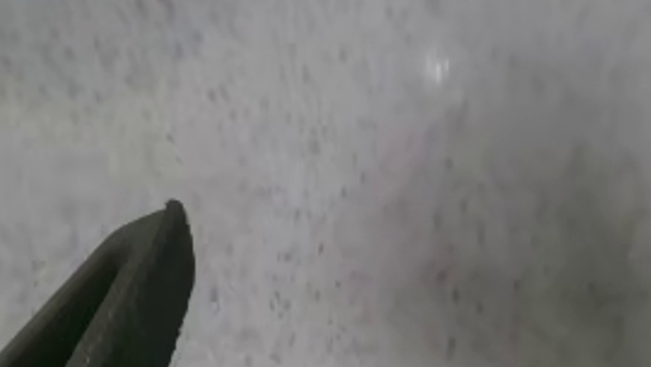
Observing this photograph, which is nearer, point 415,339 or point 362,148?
point 415,339

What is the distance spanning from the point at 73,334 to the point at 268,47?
0.272 m

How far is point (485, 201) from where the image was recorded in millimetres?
322

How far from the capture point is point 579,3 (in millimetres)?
345

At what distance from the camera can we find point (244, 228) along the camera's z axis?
0.333 meters

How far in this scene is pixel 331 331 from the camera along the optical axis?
0.314 meters

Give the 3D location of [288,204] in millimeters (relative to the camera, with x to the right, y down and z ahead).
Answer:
(-15, 9, 334)

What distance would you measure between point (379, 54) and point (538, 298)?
126 mm

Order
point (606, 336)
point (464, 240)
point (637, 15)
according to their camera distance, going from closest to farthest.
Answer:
point (606, 336) → point (464, 240) → point (637, 15)

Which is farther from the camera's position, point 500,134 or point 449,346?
point 500,134

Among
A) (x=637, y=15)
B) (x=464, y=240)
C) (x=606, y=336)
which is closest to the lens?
(x=606, y=336)

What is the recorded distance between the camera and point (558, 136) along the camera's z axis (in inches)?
12.87

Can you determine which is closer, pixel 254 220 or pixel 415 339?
pixel 415 339

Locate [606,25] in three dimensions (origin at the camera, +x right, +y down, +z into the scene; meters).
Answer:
(0.123, -0.069, 0.340)

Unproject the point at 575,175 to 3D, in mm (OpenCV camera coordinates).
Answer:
(105, -4, 321)

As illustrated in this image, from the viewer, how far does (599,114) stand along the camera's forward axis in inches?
12.90

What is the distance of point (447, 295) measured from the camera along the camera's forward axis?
0.312 meters

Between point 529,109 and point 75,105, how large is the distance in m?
0.197

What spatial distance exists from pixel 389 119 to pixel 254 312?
99 mm

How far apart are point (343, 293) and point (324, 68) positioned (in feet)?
0.326

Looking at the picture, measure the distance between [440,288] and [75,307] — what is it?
0.230 metres

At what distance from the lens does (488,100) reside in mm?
336

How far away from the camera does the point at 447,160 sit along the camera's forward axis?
13.00 inches
